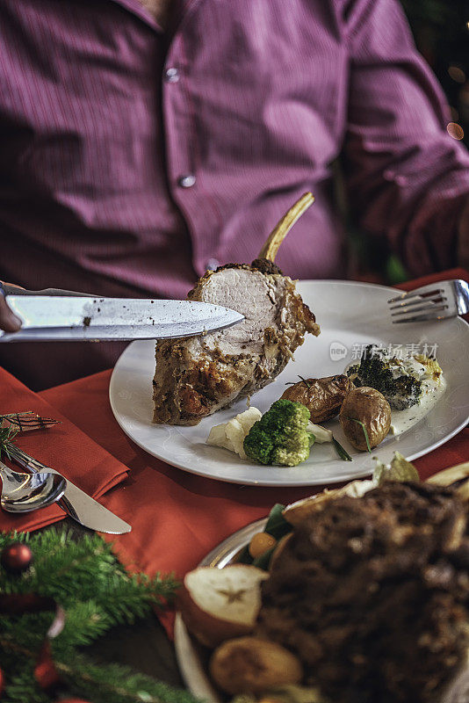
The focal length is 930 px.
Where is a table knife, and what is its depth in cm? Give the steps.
Location: (74, 498)
Endpoints: (8, 447), (123, 533)
Size in the image = √((123 - 8)² + (533 - 447)²) = 144 px
Physical size ≈ 10.2 cm
Depth = focal length × physical size / size in the image = 930 × 10.2 / 144 = 65.9 cm
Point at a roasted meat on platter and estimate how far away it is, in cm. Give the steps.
Location: (239, 344)
Endpoints: (169, 423), (313, 199)
Size in the image = √((313 - 169)² + (423 - 199)²) = 266 px
Physical size ≈ 22.4 cm
Depth = focal length × physical size / size in the image = 930 × 22.4 / 266 = 78.3 cm
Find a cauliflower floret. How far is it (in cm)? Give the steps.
Location: (234, 431)
Endpoints: (212, 445), (260, 411)
Size in the image = √((260 - 212)² + (445 - 411)²) = 59 px
Physical size ≈ 4.6 cm
Depth = focal length × physical size / size in the image = 930 × 4.6 / 59 = 72.5 cm
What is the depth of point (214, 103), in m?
1.051
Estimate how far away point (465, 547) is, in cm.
48.9
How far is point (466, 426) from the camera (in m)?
0.709
